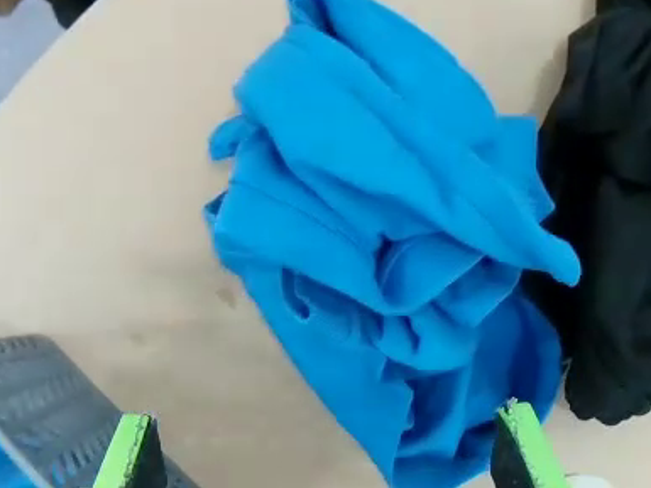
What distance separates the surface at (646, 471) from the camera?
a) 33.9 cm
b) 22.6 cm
a) 33.9 cm
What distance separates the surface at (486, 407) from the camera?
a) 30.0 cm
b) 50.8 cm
a) 30.0 cm
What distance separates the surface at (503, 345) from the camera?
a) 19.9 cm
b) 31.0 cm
b) 31.0 cm
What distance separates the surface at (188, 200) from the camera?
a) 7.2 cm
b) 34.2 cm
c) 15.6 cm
b) 34.2 cm
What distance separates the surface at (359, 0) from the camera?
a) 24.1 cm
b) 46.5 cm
a) 24.1 cm
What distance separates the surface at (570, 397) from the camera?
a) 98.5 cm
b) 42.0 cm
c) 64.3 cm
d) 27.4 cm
d) 27.4 cm
